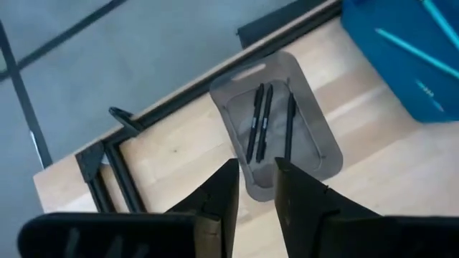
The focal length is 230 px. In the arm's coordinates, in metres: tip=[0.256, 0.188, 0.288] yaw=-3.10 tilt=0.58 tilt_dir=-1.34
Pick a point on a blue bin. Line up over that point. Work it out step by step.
Blue bin: at (404, 31)
Where the gripper would land: (259, 179)
Error right in the image ≈ 0.211 m
Error up in the image ≈ 0.204 m
Image right, in the arm's axes = (cos(yaw), sin(yaw)) = (cos(-3.10), sin(-3.10)) = (-0.999, -0.042)
Image up, in the arm's axes = (-sin(yaw), cos(yaw)) = (0.042, -0.999)
Move = error right × image right + error up × image up = 0.211 × (-0.999, -0.042) + 0.204 × (0.042, -0.999) = (-0.202, -0.213) m
Goal = tip + move = (0.256, 0.188) + (-0.202, -0.213) = (0.054, -0.025) m
Distance to move = √((-0.202)² + (-0.213)²) = 0.294 m
Already lined up (within 0.02 m)? 0.294 ≥ 0.02, so no
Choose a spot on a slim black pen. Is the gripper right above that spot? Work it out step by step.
Slim black pen: at (292, 104)
Where the gripper would land: (259, 179)
Error right in the image ≈ 0.061 m
Error up in the image ≈ 0.130 m
Image right, in the arm's axes = (cos(yaw), sin(yaw)) = (cos(-3.10), sin(-3.10)) = (-0.999, -0.042)
Image up, in the arm's axes = (-sin(yaw), cos(yaw)) = (0.042, -0.999)
Move = error right × image right + error up × image up = 0.061 × (-0.999, -0.042) + 0.130 × (0.042, -0.999) = (-0.055, -0.132) m
Goal = tip + move = (0.256, 0.188) + (-0.055, -0.132) = (0.201, 0.056) m
Distance to move = √((-0.055)² + (-0.132)²) = 0.143 m
Lined up (within 0.02 m)? 0.143 ≥ 0.02, so no
